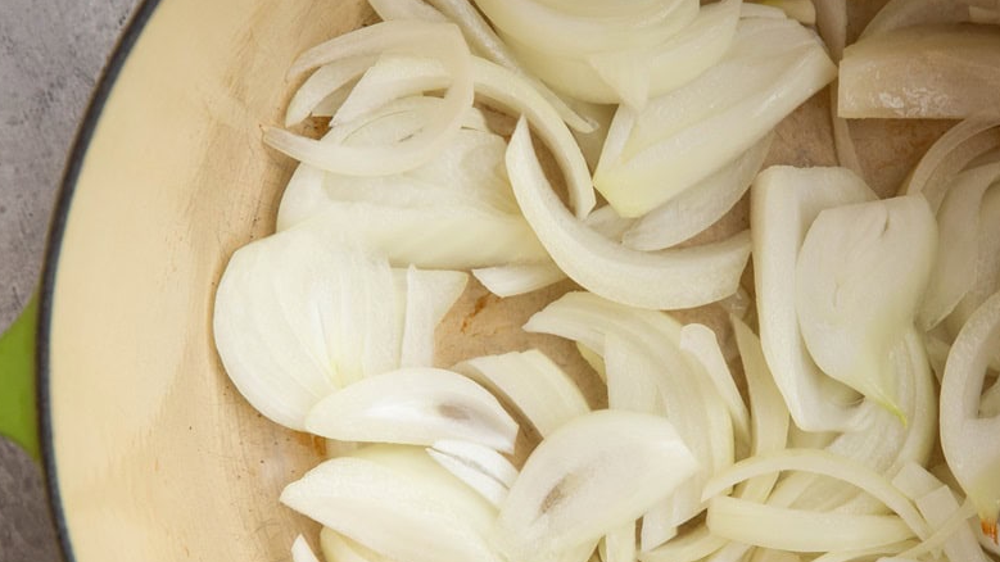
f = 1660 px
Before I go further, how long is the onion slice seen at column 619, row 259?
[A] 5.6 centimeters [B] 9.4 centimeters
-> A
Report the longest visible dimension of the sliced onion seen at column 775, row 281.
[A] 5.6 centimeters [B] 3.8 centimeters
-> A
